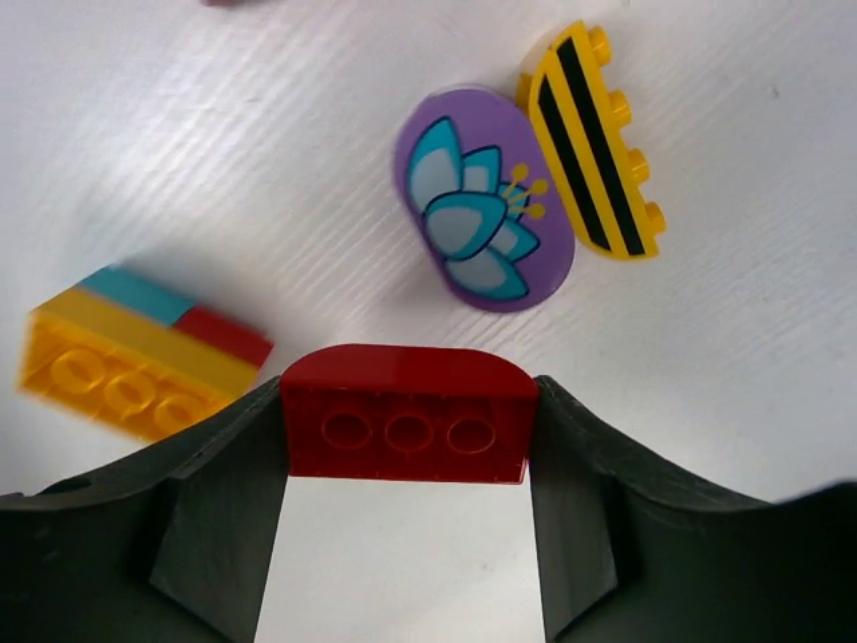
- If arms enter from the left and right edges of the photo and the nearer arm always does the grasp, should the right arm take the yellow black-striped brick seen at (592,141)?
a: no b: yes
- b
- If someone at the camera is told to take the leftmost of the two, which do they pick, the yellow black-striped brick seen at (592,141) or the red studded plastic brick seen at (405,429)?
a: the yellow black-striped brick b: the red studded plastic brick
- b
